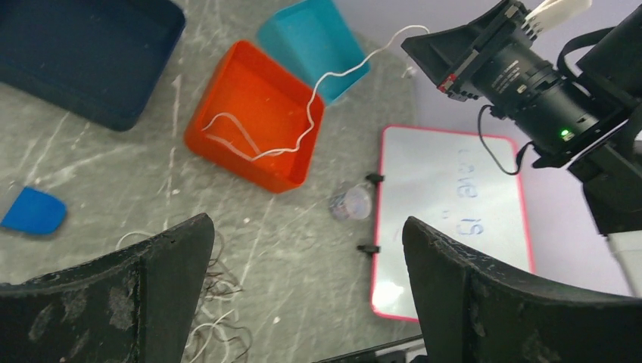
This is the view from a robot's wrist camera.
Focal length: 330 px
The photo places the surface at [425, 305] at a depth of 11.8 centimeters.
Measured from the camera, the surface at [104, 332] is 7.5 centimeters away.
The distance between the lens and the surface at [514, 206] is 66.0 centimeters.
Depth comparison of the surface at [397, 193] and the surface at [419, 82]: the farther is the surface at [419, 82].
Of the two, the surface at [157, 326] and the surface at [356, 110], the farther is the surface at [356, 110].
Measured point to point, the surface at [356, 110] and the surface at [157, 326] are 67.8 centimeters apart.
